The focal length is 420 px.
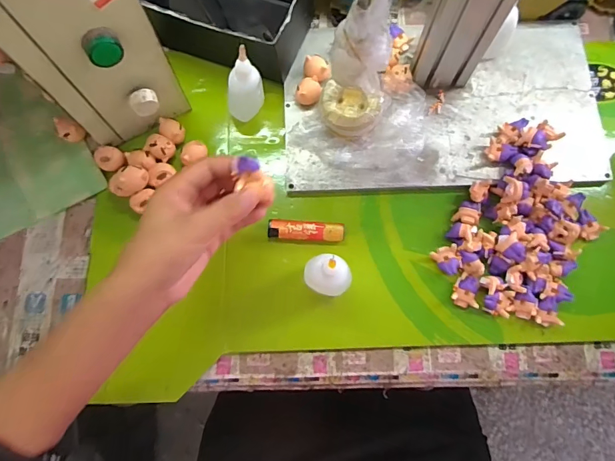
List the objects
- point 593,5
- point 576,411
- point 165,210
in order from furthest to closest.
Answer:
point 576,411
point 593,5
point 165,210

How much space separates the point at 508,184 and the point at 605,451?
0.933 meters

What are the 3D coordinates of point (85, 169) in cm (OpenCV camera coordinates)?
(-24.0, -6.6, 45.2)

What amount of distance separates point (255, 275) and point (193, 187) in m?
0.133

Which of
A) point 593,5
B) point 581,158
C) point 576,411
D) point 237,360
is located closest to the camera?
point 237,360

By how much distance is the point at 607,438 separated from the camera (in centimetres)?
99.5

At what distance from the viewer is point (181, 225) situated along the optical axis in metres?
0.316

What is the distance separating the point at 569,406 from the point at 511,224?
0.846 meters

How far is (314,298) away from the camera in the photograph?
43.8 cm

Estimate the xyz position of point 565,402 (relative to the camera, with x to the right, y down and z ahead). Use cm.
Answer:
(62.8, 41.8, 102.3)

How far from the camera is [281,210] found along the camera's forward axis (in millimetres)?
455

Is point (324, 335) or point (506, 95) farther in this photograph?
point (506, 95)

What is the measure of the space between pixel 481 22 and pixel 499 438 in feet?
3.243

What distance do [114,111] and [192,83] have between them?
0.357 feet

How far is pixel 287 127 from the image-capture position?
0.469 metres

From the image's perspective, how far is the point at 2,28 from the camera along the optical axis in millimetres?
293

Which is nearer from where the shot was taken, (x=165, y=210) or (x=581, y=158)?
(x=165, y=210)

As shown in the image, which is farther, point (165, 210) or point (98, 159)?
point (98, 159)

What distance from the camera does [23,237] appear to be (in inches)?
17.75

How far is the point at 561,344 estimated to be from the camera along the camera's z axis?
42.4 centimetres

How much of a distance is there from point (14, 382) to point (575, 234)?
0.510 metres

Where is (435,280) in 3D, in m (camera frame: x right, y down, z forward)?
(0.134, 0.052, 0.438)

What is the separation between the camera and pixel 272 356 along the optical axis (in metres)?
0.424
